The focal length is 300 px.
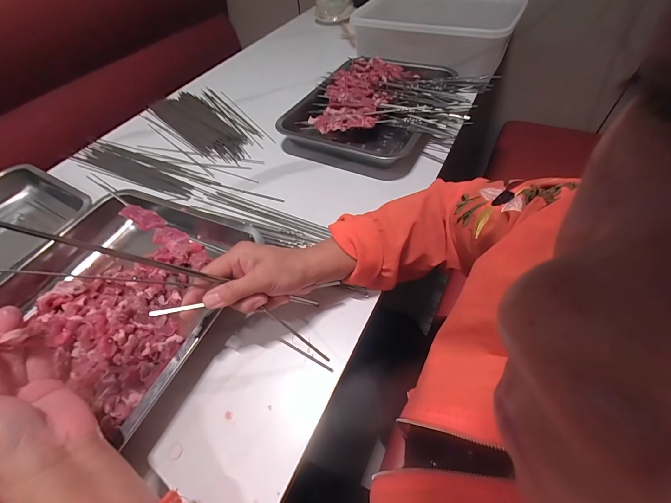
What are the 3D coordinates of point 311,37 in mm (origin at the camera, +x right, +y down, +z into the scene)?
(-84, -745, 1057)

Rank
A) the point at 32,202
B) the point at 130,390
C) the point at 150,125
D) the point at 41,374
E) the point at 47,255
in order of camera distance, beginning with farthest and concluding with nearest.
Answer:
the point at 150,125, the point at 32,202, the point at 47,255, the point at 130,390, the point at 41,374

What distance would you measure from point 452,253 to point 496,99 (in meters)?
0.805

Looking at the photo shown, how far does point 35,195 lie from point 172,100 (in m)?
0.365

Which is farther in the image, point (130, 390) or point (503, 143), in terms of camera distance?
point (503, 143)

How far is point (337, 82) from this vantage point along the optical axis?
0.632 meters

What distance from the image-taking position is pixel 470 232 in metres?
0.318

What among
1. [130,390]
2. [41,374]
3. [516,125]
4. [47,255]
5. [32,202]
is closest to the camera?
[41,374]

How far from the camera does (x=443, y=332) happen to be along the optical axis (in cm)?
32.0

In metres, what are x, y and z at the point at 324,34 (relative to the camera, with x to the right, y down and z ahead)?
(-0.038, -0.729, 1.022)

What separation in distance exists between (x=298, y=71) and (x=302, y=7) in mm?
811

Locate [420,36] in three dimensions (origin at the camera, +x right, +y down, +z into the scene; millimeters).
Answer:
(183, -466, 659)

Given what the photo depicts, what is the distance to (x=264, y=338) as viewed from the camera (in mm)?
351

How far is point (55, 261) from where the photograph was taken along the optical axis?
42.8 centimetres

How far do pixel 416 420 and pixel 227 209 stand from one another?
0.395 m

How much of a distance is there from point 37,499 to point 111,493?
0.038m

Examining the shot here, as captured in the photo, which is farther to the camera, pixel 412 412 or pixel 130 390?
pixel 130 390

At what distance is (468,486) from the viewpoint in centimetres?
20.6

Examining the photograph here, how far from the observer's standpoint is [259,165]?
0.562m

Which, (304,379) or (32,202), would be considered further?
(32,202)

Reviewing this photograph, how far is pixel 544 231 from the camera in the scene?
215mm

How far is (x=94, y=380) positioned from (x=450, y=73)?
0.797m

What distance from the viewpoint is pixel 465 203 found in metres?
0.338
